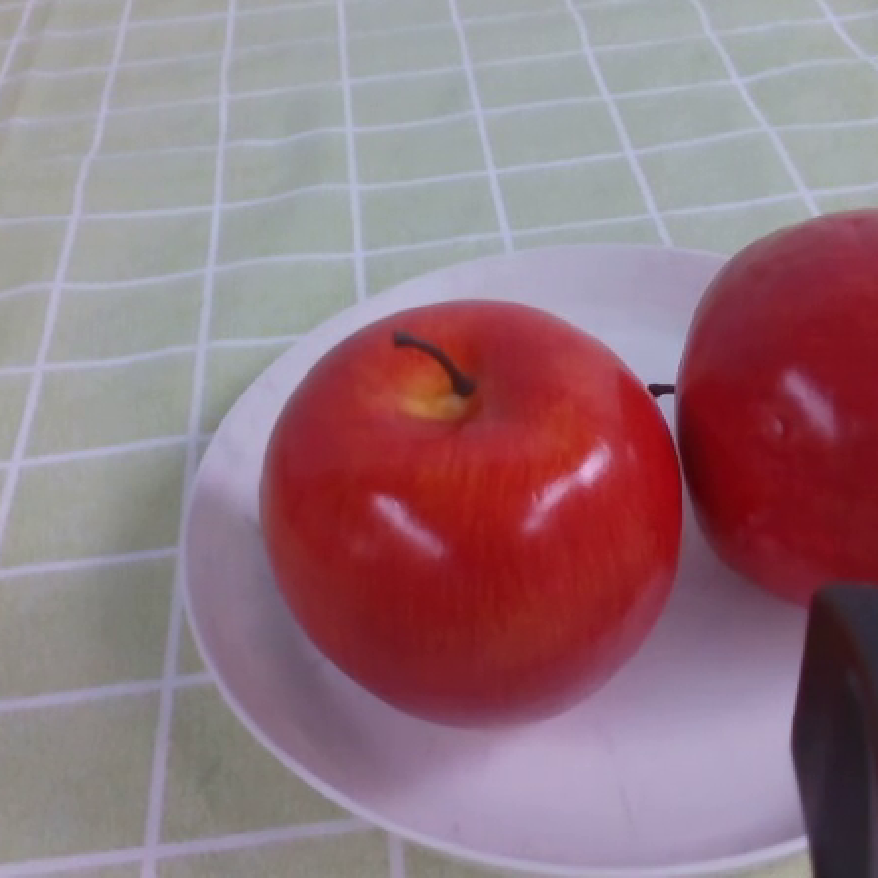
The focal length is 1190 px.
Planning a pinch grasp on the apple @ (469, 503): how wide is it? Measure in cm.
Roughly 7.8 centimetres.

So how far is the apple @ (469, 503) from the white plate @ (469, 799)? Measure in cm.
Roughly 6.9 centimetres.

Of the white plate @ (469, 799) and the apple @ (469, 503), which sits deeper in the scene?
The white plate.

